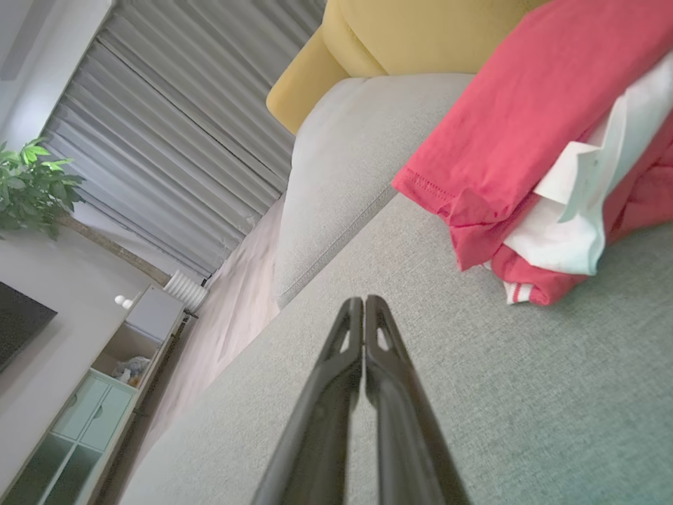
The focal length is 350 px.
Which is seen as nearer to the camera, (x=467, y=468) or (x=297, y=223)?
(x=467, y=468)

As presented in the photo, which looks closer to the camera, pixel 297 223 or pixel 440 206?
pixel 440 206

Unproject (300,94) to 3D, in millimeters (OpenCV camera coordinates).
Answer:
(-254, -1127, 2595)

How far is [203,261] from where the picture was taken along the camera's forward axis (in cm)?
396.2

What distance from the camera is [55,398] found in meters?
2.142

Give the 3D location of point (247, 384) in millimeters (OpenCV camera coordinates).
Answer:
(-97, 143, 371)

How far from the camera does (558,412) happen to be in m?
0.127

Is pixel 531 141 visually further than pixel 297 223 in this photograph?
No

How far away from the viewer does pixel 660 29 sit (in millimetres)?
138

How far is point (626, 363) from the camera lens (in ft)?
0.392

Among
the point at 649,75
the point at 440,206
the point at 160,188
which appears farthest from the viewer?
the point at 160,188

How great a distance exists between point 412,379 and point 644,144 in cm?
13.9

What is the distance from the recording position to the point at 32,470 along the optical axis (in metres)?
1.704

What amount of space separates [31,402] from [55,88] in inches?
104.01

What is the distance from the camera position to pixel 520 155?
0.171 meters

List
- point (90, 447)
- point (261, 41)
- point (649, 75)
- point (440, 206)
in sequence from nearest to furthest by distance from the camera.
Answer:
1. point (649, 75)
2. point (440, 206)
3. point (90, 447)
4. point (261, 41)

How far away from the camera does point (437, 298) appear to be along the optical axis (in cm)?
21.5

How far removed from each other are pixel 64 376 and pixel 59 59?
262.1cm

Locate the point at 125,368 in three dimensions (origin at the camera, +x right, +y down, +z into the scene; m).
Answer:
(-1.470, 0.810, 2.430)

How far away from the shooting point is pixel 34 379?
214.6 centimetres

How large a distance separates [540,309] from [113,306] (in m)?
3.393

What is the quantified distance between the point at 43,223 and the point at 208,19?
2.150m

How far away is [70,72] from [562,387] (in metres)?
4.133
